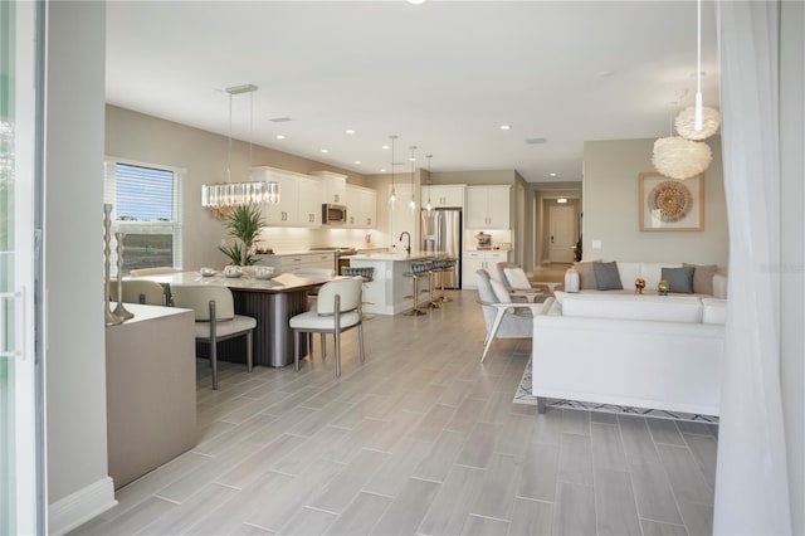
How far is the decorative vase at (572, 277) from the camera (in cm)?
669.9
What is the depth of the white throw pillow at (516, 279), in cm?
659.0
